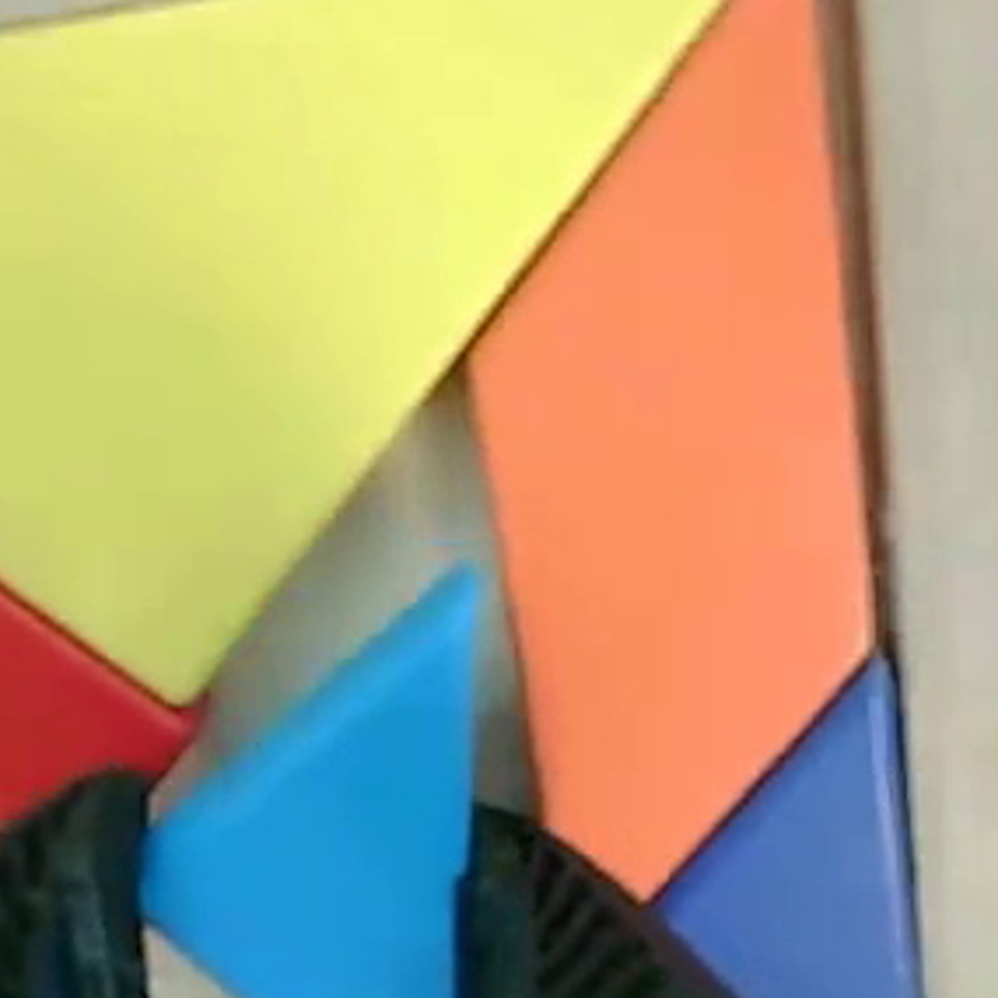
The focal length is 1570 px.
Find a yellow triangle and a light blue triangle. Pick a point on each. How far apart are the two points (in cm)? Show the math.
Yellow triangle: pixel (110, 285), depth ≈ 10.7 cm
Light blue triangle: pixel (306, 870), depth ≈ 11.2 cm
Offset in the image plane ≈ 4.3 cm
Depth offset = 11.2 − 10.7 = 0.5 cm
Straight-line distance = √(offset in the image plane² + depth offset²) = √(4.3² + 0.5²) = 4.3 cm
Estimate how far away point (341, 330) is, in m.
0.107
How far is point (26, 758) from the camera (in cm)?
11.8
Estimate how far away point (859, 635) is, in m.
0.110
